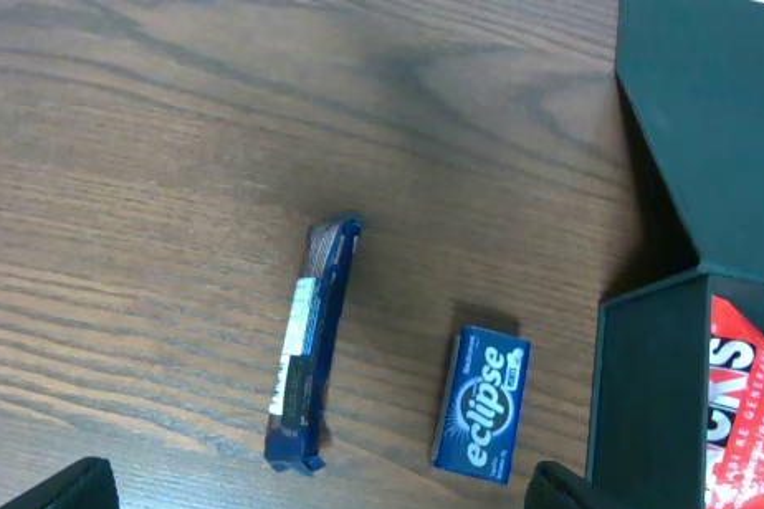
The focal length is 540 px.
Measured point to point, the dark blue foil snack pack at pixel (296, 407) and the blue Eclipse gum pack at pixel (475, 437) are 3.7 in apart.
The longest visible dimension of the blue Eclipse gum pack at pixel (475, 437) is 3.0 in.
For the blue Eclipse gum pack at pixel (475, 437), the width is 1.5 in.
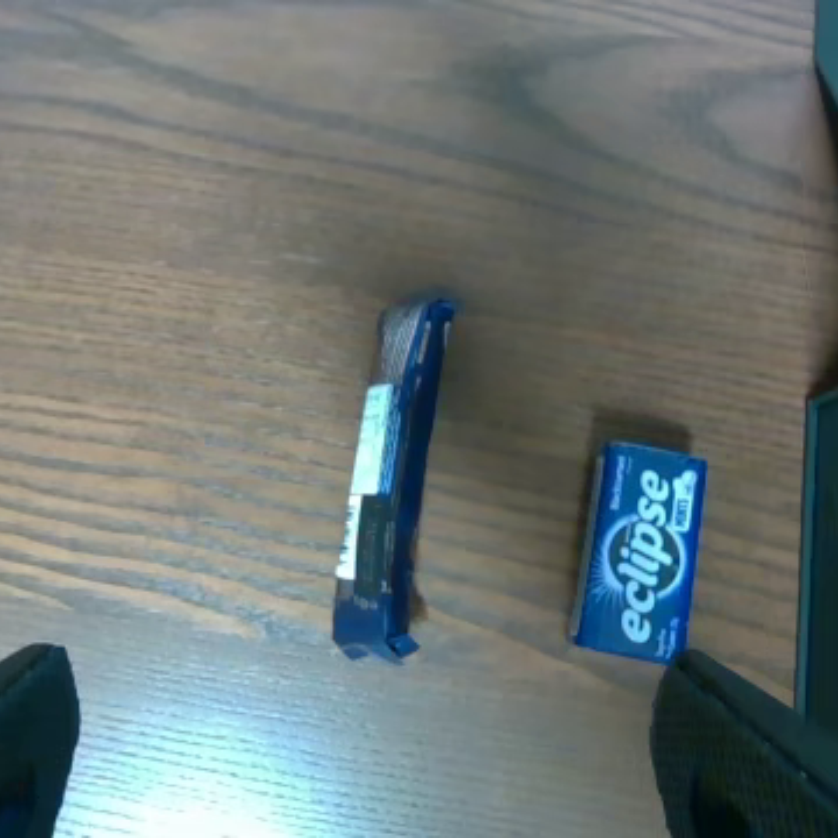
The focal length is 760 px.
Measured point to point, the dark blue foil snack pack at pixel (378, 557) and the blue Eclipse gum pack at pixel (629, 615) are 3.6 in apart.
